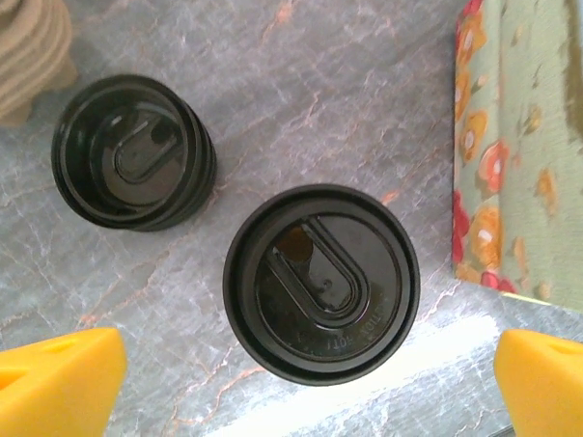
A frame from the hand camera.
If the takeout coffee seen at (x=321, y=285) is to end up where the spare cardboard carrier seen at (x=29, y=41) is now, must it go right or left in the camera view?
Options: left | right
left

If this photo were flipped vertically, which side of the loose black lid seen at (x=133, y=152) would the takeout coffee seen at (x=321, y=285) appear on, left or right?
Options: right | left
right

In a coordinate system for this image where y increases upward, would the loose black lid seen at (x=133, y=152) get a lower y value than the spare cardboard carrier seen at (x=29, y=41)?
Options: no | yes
yes

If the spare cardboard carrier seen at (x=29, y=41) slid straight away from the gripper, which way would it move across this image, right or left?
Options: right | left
left

